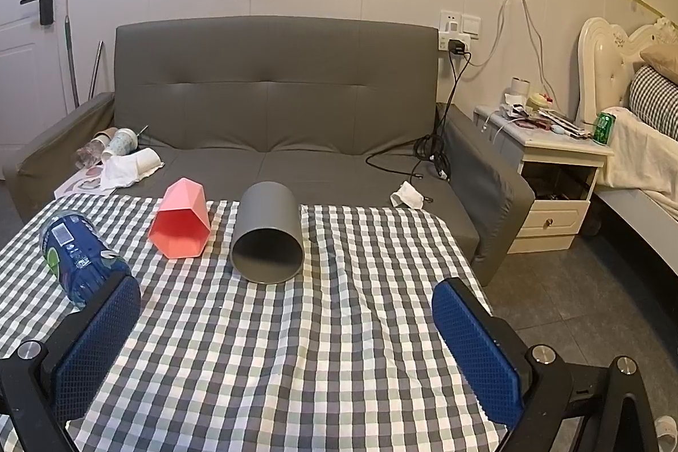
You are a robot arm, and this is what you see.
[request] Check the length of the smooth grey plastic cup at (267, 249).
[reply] About 4.3 inches.
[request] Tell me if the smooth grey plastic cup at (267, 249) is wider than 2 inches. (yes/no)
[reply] Yes.
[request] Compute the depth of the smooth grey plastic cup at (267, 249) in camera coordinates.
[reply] About 14.7 inches.
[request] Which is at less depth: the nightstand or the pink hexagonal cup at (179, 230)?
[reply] The pink hexagonal cup.
